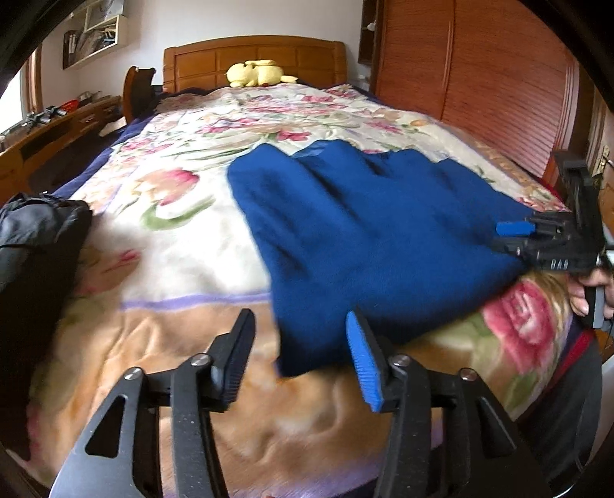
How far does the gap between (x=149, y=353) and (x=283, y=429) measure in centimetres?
10.0

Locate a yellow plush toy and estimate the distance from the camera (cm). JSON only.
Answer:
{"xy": [257, 73], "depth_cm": 116.5}

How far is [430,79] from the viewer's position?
85.2cm

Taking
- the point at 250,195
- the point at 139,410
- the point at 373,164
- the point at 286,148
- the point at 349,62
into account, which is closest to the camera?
the point at 139,410

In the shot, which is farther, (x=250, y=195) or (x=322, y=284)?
(x=250, y=195)

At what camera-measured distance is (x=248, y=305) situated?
0.176 m

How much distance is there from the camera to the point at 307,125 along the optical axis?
0.605 m

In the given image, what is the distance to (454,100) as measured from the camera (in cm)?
77.1

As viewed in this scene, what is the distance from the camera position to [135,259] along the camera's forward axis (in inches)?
8.28

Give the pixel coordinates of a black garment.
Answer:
(35, 245)

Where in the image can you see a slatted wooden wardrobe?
(479,77)

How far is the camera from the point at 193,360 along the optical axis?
0.072m

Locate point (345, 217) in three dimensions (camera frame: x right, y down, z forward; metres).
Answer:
(0.040, -0.037, 0.202)

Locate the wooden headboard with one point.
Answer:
(253, 54)

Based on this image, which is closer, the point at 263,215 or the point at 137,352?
the point at 137,352

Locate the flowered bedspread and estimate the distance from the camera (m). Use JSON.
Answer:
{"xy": [180, 215], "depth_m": 0.267}

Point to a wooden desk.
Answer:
(50, 138)

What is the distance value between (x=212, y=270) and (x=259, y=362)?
0.101m

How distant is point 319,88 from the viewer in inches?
57.41

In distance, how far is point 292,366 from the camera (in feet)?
0.396

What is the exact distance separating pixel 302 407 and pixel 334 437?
26 mm

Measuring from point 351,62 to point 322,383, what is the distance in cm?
224.4

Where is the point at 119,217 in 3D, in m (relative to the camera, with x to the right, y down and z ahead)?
(-0.261, -0.060, 0.267)
